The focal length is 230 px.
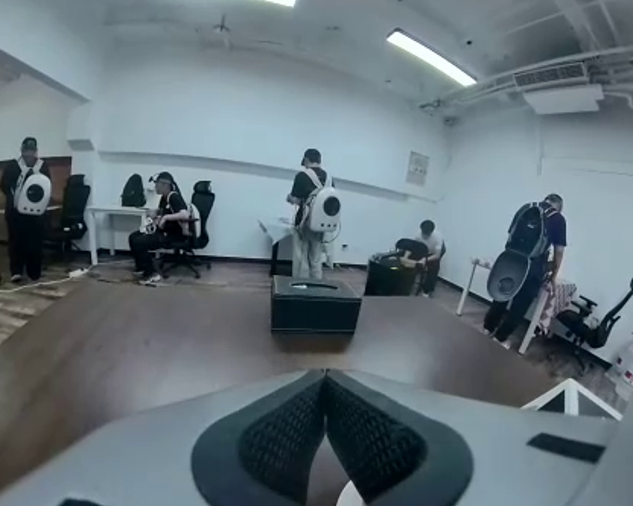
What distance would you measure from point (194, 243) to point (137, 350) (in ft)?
9.263

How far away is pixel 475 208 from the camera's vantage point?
367.2 centimetres

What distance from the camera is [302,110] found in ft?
11.036

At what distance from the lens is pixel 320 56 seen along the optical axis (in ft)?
9.621

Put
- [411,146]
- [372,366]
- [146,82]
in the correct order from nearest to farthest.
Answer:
[372,366] → [146,82] → [411,146]

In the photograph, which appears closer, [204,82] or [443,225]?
[204,82]

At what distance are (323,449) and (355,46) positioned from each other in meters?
4.183

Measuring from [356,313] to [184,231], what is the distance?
2.876 meters

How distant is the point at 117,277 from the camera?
7.823 ft

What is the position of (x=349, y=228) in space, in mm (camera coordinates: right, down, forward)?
(603, -451, 4198)

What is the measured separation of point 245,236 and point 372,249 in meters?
2.385

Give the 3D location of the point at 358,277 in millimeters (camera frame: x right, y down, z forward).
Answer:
(708, 414, 3836)

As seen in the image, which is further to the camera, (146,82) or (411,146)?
(411,146)

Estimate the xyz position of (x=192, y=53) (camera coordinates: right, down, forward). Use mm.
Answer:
(-1927, -3071, 2647)

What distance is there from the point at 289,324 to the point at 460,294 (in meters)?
4.156

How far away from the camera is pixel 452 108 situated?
3.711 meters

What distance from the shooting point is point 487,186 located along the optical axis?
11.234ft

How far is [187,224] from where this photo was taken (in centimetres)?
273.5

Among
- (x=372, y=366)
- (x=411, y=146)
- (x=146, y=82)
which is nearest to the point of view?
(x=372, y=366)

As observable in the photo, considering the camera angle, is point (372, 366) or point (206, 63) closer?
point (372, 366)

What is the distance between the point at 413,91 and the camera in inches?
137.66

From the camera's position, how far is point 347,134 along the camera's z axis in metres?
3.664

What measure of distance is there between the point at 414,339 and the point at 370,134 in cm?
400.9
